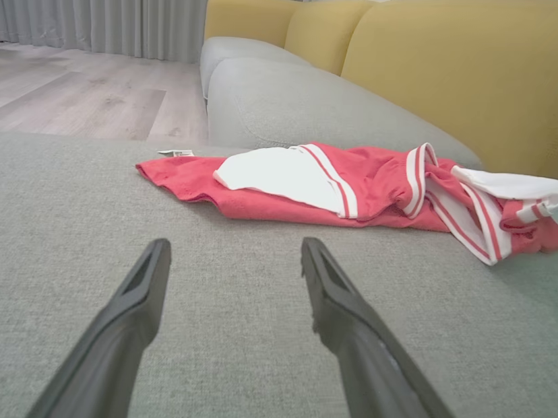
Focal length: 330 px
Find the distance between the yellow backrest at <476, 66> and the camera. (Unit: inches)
35.0 in.

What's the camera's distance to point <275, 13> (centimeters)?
It's 255.0 cm away.

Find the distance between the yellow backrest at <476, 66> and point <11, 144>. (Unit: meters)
Best guess: 1.005 m.

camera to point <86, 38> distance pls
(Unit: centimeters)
I'd estimate 305.3 cm.

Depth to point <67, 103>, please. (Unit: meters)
That's 1.625 m.

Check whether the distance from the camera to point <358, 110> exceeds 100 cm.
no

